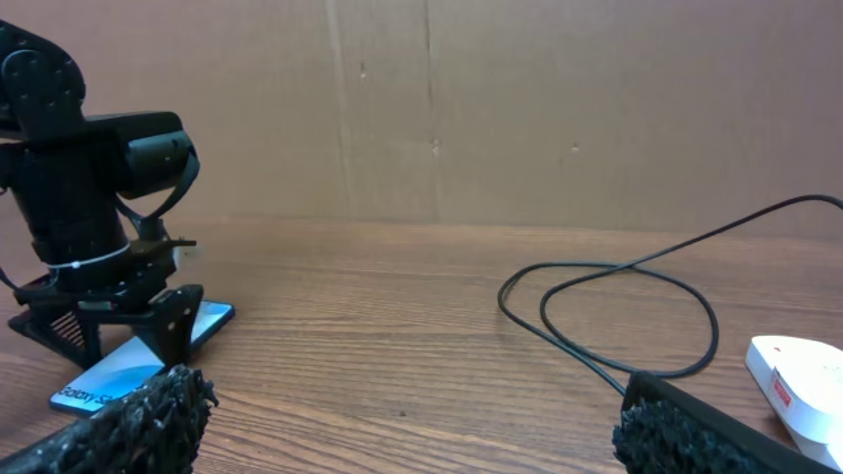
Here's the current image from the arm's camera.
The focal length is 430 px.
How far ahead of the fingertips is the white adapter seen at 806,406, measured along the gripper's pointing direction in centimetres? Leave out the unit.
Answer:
11.6
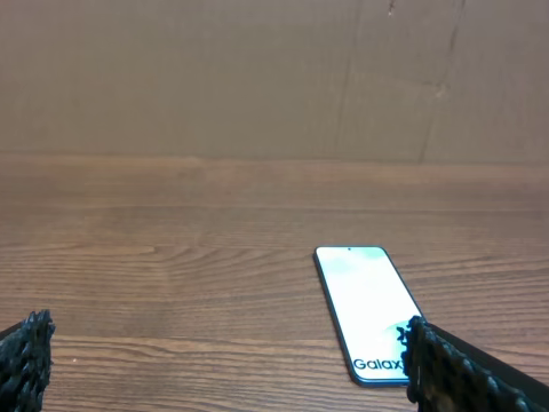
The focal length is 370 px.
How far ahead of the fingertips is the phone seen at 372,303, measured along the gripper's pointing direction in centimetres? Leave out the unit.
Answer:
18.4
